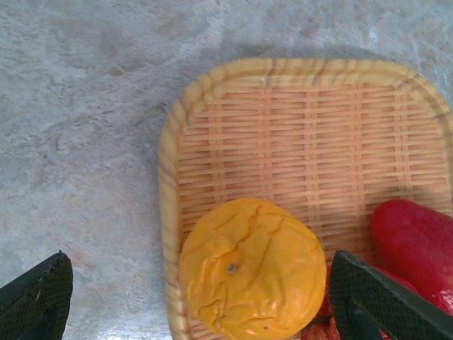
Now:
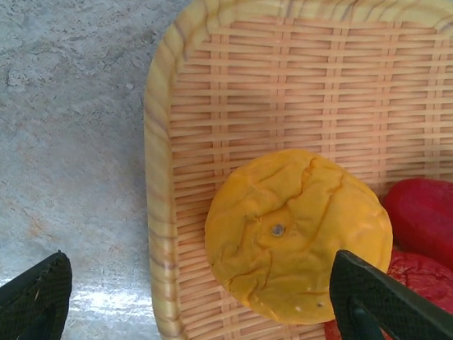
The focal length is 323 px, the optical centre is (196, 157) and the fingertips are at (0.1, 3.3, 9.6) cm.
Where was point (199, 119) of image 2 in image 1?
[201, 169]
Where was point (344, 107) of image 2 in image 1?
[323, 153]
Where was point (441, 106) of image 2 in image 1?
[408, 148]
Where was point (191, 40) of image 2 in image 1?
[192, 111]
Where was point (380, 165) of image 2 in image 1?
[360, 199]
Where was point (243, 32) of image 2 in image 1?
[233, 101]
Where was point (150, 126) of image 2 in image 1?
[163, 176]
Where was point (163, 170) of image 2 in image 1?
[173, 210]
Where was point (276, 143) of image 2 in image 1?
[266, 185]
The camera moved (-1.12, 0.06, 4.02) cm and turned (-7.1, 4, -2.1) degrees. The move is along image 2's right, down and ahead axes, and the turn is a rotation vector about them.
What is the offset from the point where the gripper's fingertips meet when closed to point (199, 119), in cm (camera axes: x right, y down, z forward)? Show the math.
Match in image 1: (201, 169)
Lens distortion: small
Without the rotation = (201, 169) rotated by (7.1, -4, 2.1) degrees = (179, 129)
Parallax in x = 179 - 199 = -20 px
Pixels from centre = 179 - 196 = -17 px
Depth = (focal length × move right - pixels from centre × move ahead) / parallax = (323 × (-1.12) - (-17) × 4.02) / (-20) = (-361.76 - (-68.34)) / (-20) = -293.42 / (-20) = 14.7 cm
Right of the camera = (x - centre x) × depth / focal length = (199 - 196) × 14.7 / 323 = 0.1 cm
Down from the camera = (y - centre y) × depth / focal length = (119 - 157) × 14.7 / 323 = -1.7 cm
From the fingertips = (right, down, depth) - fingertips = (0.1, -1.7, 14.7) - (0.1, 3.3, 9.6) = (0.0, -5.0, 5.1) cm
Between the fingers? no
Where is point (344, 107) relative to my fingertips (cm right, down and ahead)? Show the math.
Match in image 1: (323, 153)
Lens distortion: small
Without the rotation = (323, 153) rotated by (7.1, -4, 2.1) degrees = (299, 117)
Parallax in x = 299 - 344 = -45 px
Pixels from centre = 299 - 196 = 103 px
Depth = (focal length × move right - pixels from centre × move ahead) / parallax = (323 × (-1.12) - 103 × 4.02) / (-45) = (-361.76 - 414.06) / (-45) = -775.82 / (-45) = 17.2 cm
Right of the camera = (x - centre x) × depth / focal length = (344 - 196) × 17.2 / 323 = 7.9 cm
Down from the camera = (y - centre y) × depth / focal length = (107 - 157) × 17.2 / 323 = -2.7 cm
From the fingertips = (right, down, depth) - fingertips = (7.9, -2.7, 17.2) - (0.1, 3.3, 9.6) = (7.8, -6.0, 7.6) cm
Between the fingers? no
